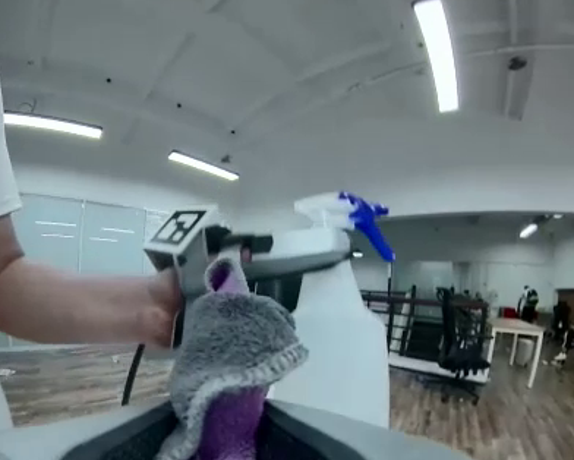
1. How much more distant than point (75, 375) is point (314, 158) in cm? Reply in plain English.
276 centimetres more distance.
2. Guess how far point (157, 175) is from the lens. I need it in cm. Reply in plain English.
It's 367 centimetres away.
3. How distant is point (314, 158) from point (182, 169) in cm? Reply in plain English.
Somewhere around 248 centimetres.
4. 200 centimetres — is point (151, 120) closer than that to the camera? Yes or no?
no
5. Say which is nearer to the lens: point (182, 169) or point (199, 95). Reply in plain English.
That would be point (199, 95).
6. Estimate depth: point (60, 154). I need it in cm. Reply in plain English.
Estimated at 233 centimetres.
